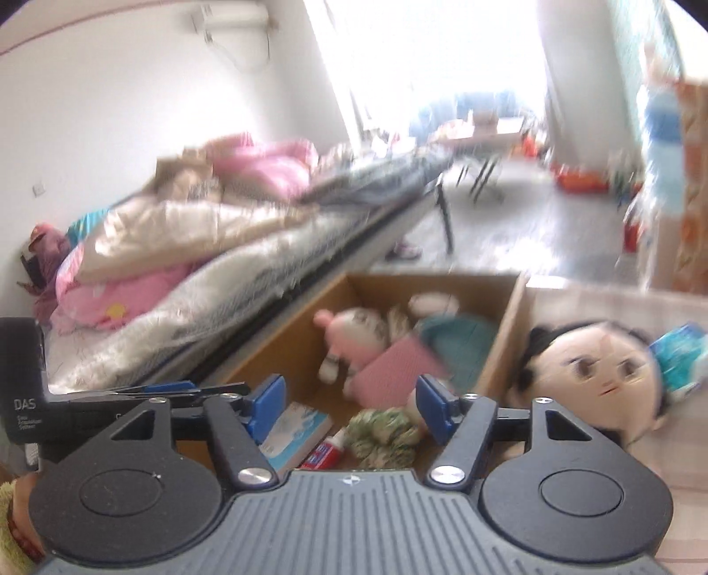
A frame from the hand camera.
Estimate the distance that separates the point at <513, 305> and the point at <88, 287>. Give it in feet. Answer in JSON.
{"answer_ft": 3.3}
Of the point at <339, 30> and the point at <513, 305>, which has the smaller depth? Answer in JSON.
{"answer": "point at <513, 305>"}
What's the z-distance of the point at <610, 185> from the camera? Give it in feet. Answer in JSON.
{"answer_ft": 5.6}
